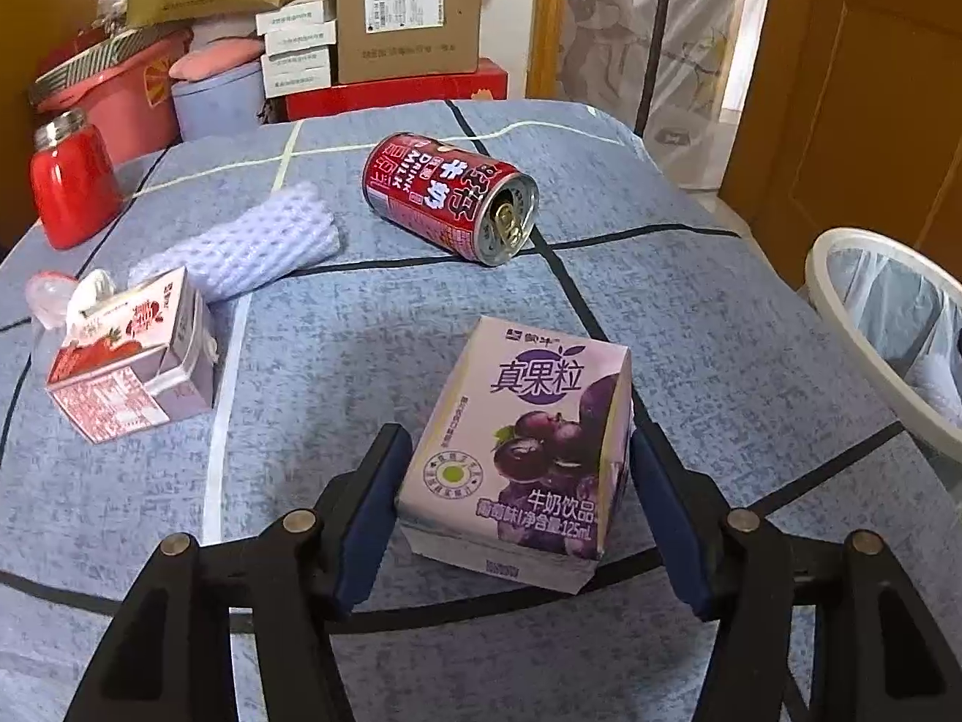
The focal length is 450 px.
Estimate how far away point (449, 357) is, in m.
0.17
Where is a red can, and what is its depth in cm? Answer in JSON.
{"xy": [447, 198], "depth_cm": 20.1}
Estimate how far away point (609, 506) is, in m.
0.10
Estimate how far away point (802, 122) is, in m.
1.01
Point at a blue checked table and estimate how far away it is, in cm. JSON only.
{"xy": [674, 315], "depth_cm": 20.4}
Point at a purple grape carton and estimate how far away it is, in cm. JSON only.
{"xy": [528, 447], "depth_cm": 11.0}
